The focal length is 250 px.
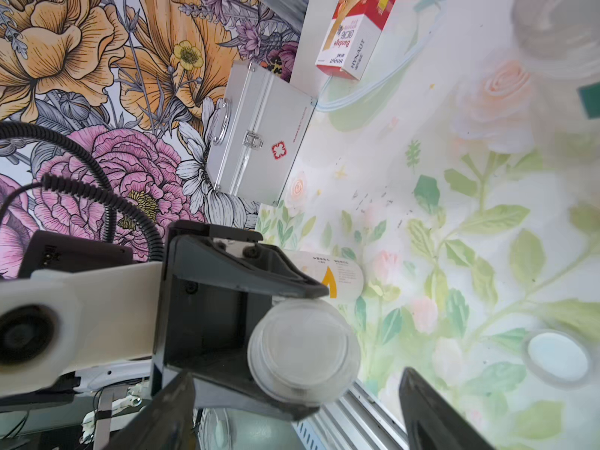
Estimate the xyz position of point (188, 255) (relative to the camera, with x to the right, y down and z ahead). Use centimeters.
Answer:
(-5.8, 1.5, 12.9)

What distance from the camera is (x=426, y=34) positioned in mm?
373

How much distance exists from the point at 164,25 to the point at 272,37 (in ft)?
0.902

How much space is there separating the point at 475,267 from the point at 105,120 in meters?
0.739

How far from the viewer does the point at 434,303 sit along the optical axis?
0.295 metres

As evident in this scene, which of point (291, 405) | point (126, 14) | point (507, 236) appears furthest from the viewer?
point (126, 14)

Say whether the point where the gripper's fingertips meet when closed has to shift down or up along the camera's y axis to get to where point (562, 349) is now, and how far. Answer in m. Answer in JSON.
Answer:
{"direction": "down", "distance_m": 0.041}

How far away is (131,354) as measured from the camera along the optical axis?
0.127m

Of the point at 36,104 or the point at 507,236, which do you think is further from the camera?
the point at 36,104

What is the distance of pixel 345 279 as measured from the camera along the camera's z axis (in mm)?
352

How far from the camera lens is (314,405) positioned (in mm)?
95

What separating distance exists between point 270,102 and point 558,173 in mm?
462

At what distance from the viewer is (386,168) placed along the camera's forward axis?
1.270 ft

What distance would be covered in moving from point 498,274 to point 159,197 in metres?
0.700

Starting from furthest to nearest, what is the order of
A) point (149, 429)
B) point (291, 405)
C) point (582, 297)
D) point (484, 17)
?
point (484, 17), point (582, 297), point (291, 405), point (149, 429)

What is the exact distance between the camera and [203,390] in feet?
0.368

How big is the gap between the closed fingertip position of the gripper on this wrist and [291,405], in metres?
0.012

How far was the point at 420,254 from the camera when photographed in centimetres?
31.9

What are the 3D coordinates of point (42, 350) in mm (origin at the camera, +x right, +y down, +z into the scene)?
(-98, 44, 92)

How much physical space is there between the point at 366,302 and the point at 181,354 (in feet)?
0.964

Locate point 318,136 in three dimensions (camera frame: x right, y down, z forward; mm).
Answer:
(39, -176, 551)

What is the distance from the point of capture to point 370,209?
0.398 meters

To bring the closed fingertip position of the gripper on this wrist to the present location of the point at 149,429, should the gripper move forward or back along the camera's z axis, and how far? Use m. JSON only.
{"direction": "back", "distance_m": 0.029}

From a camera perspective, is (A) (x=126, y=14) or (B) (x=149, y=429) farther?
(A) (x=126, y=14)

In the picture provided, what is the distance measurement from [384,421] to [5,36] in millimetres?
879

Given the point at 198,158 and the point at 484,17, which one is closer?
the point at 484,17

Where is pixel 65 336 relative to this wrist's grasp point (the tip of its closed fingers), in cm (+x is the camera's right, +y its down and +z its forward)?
(-9.3, -1.3, 0.5)
